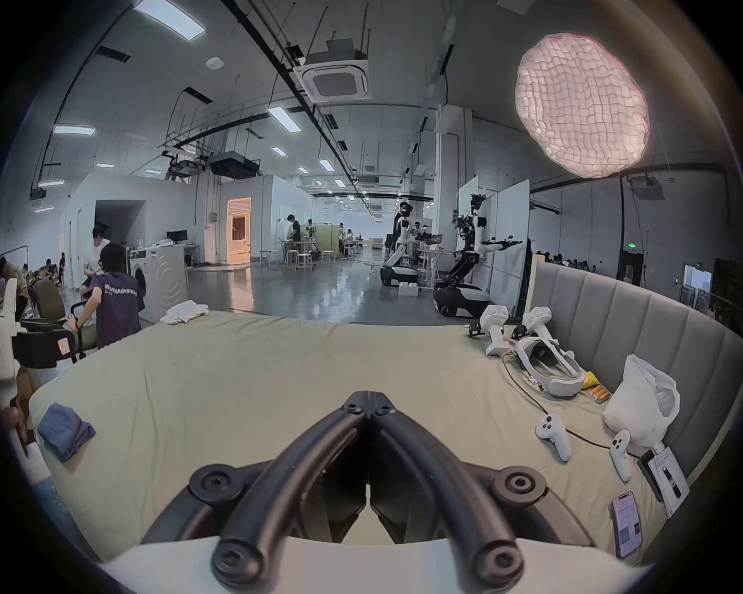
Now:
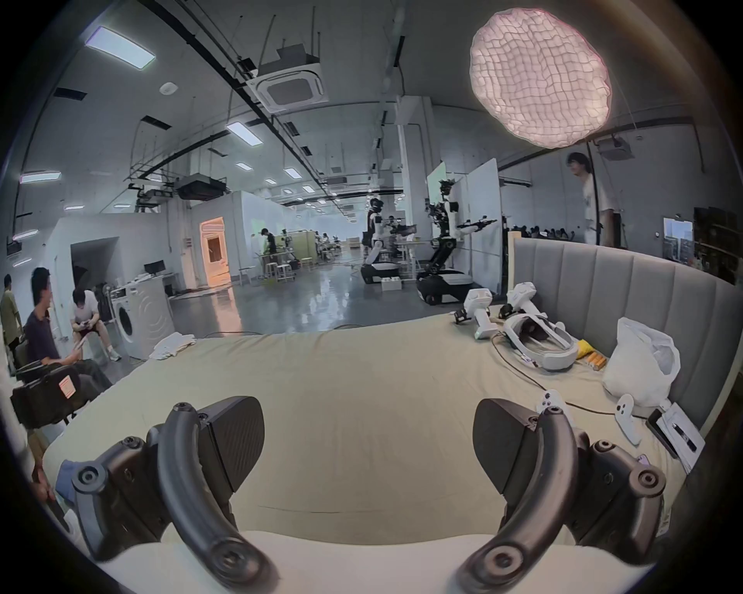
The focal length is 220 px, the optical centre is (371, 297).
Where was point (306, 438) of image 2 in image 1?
[307, 422]
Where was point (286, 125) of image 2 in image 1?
[326, 116]
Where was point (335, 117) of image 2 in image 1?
[375, 116]
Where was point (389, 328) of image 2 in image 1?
[402, 331]
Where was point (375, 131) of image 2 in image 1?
[413, 135]
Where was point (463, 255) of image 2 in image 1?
[483, 272]
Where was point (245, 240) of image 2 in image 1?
[271, 224]
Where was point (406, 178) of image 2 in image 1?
[438, 186]
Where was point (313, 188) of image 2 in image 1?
[344, 183]
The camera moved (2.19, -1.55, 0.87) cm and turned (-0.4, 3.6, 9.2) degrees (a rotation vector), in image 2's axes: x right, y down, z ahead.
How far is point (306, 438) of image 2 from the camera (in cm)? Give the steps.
Match in image 1: (307, 422)
Lens distortion: too large to triangulate
Depth by eye ≈ 40.0 cm
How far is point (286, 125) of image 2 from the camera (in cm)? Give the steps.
Match in image 1: (326, 116)
Lens distortion: too large to triangulate
Depth by eye ≈ 481.9 cm
